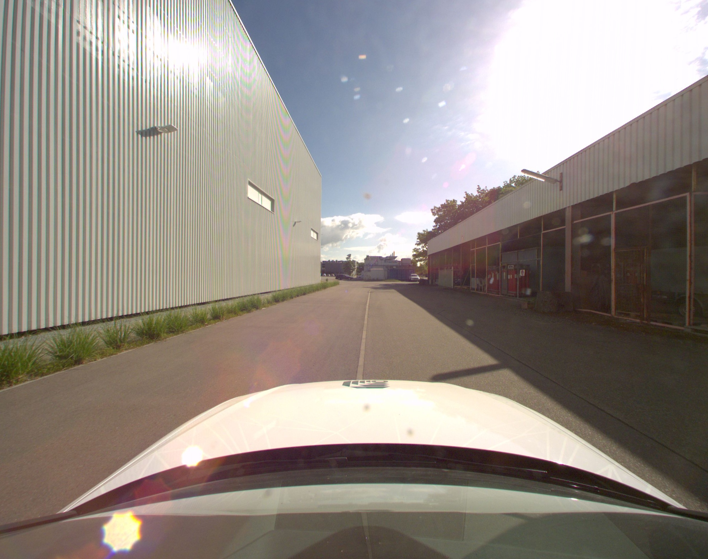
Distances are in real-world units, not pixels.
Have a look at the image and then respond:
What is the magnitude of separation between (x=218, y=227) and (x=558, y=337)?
13165 mm

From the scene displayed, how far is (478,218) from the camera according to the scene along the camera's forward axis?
62.2ft

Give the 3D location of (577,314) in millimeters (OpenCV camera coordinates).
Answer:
(7315, 1142, 8928)

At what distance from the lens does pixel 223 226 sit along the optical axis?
13.2 metres

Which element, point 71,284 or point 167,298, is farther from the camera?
point 167,298

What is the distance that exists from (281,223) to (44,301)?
52.7 ft

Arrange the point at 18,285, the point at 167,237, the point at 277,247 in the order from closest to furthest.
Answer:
the point at 18,285 → the point at 167,237 → the point at 277,247

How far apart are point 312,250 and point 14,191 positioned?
26706mm

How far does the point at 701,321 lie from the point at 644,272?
1.56 meters

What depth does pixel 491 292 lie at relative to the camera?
18.0m

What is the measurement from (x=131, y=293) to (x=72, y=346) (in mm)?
4437

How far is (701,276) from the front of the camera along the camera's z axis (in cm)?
750

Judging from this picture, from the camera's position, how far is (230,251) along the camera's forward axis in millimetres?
13913

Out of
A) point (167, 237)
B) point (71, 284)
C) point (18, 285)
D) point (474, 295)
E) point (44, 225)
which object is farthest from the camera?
point (474, 295)

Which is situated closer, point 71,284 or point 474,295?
point 71,284

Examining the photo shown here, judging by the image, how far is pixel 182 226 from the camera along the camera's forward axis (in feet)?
34.3

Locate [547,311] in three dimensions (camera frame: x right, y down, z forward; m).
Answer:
(6.98, 1.14, 9.84)

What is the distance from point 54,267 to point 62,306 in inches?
35.4

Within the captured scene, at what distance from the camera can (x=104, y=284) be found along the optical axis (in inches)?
295

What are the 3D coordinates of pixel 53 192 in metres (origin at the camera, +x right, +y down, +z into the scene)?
(-6.57, -1.89, 6.26)

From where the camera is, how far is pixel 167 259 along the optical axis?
9.68 meters

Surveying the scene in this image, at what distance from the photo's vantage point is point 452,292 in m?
21.5

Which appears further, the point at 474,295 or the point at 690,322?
the point at 474,295
